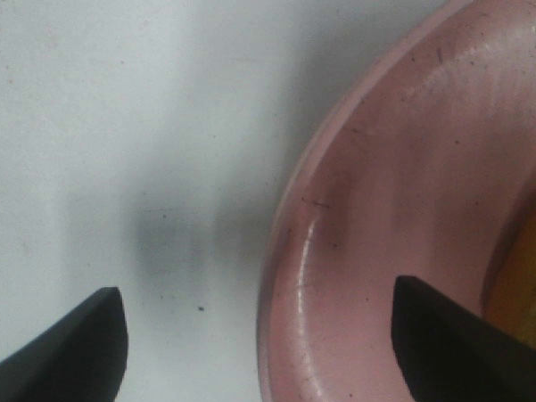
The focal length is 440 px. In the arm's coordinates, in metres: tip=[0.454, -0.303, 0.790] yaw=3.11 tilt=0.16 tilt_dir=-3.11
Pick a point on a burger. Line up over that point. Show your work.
Burger: at (516, 295)
Where the gripper would land: (233, 252)
Offset right in the picture ≈ 0.086 m
Offset up in the picture ≈ -0.006 m
Picture right, in the arm's axes = (cos(yaw), sin(yaw)) = (cos(3.11), sin(3.11)) = (-1.000, 0.032)
Picture up, in the arm's axes = (-sin(yaw), cos(yaw)) = (-0.032, -1.000)
Move = offset right × picture right + offset up × picture up = 0.086 × (-1.000, 0.032) + (-0.006) × (-0.032, -1.000) = (-0.086, 0.009) m
Goal = tip + move = (0.454, -0.303) + (-0.086, 0.009) = (0.368, -0.294) m
Length of the move = √((-0.086)² + 0.009²) = 0.086 m
Lined up before moving (within 0.02 m)? 0.086 ≥ 0.02, so no
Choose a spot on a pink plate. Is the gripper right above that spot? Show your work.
Pink plate: at (392, 177)
Where the gripper would land: (233, 252)
Offset right in the picture ≈ 0.051 m
Offset up in the picture ≈ 0.027 m
Picture right, in the arm's axes = (cos(yaw), sin(yaw)) = (cos(3.11), sin(3.11)) = (-1.000, 0.032)
Picture up, in the arm's axes = (-sin(yaw), cos(yaw)) = (-0.032, -1.000)
Move = offset right × picture right + offset up × picture up = 0.051 × (-1.000, 0.032) + 0.027 × (-0.032, -1.000) = (-0.052, -0.025) m
Goal = tip + move = (0.454, -0.303) + (-0.052, -0.025) = (0.402, -0.328) m
Length of the move = √((-0.052)² + (-0.025)²) = 0.058 m
Lined up (within 0.02 m)? 0.058 ≥ 0.02, so no
